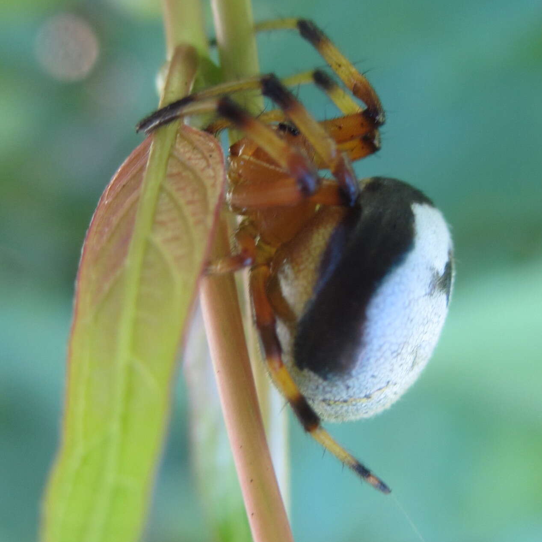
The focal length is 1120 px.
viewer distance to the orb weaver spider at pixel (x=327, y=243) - 51 millimetres
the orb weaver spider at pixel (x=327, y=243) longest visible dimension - 22 millimetres
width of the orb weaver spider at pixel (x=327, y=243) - 11 millimetres
